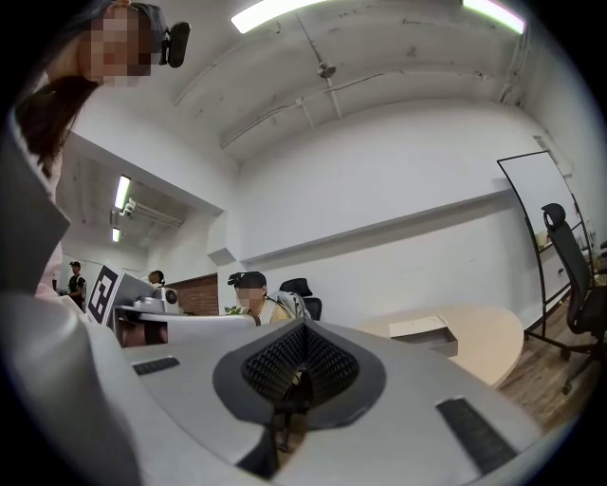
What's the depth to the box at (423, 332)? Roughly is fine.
about 0.4 m
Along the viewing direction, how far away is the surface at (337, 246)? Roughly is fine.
about 1.3 m
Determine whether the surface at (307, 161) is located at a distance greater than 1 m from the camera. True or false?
true
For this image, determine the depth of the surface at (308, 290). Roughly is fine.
about 1.2 m
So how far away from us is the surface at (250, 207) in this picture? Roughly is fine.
about 1.6 m
